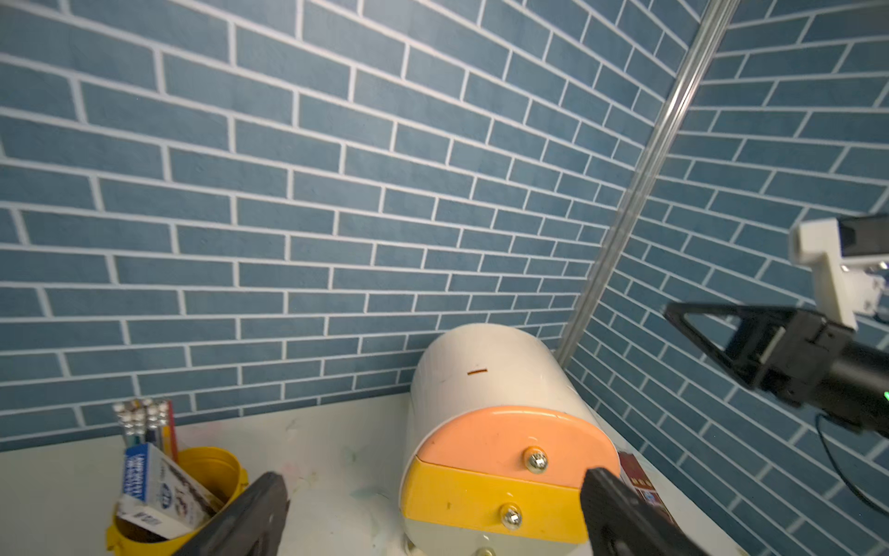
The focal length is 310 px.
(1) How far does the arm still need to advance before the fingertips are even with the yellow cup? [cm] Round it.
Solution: Something like 17 centimetres.
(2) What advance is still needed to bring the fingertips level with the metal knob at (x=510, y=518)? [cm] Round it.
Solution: Around 14 centimetres forward.
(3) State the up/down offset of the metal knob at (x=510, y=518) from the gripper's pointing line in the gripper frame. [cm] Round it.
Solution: A correction of 26 centimetres down.
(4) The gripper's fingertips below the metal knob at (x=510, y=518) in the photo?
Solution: No.
